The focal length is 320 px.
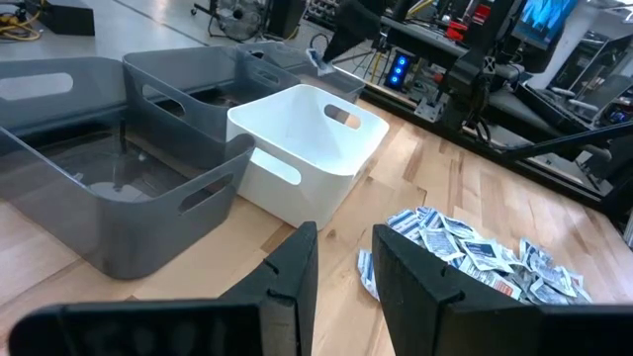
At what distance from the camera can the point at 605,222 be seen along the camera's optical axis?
2.148ft

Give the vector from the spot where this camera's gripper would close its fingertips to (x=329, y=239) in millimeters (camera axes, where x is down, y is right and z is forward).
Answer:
(48, 2, 240)

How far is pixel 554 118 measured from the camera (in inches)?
42.77

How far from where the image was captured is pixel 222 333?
0.036m

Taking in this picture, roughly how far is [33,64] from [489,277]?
50.8cm

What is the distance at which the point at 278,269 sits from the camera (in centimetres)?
7.2

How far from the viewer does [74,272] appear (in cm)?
24.1

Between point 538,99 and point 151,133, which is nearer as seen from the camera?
point 151,133

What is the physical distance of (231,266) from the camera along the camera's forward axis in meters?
0.284

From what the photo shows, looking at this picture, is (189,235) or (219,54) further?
(219,54)

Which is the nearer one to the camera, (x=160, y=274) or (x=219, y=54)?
(x=160, y=274)

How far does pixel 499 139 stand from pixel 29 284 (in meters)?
0.879

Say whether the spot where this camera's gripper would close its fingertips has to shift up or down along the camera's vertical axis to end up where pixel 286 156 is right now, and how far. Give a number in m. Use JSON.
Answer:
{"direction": "up", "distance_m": 0.038}

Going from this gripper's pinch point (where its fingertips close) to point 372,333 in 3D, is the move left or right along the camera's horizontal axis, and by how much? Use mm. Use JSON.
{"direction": "right", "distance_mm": 35}

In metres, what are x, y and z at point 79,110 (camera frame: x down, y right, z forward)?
(-0.075, -0.266, 0.351)

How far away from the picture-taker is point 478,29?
0.637 metres

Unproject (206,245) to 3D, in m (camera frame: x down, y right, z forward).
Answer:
(0.062, -0.103, 0.293)

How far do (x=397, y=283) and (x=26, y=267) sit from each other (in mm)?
285

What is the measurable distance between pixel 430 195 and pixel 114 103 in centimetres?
45.3

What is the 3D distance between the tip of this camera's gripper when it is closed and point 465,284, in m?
0.048

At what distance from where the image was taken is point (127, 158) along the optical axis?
359 mm

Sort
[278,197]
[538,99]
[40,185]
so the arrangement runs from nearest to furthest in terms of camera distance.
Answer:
1. [40,185]
2. [278,197]
3. [538,99]

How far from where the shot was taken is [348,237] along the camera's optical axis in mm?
362

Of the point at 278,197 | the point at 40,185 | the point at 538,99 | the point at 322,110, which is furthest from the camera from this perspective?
the point at 538,99

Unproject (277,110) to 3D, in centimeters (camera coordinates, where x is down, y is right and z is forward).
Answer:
(-8.6, -5.3, 40.5)

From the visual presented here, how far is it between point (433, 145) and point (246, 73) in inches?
15.89

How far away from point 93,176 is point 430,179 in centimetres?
47.8
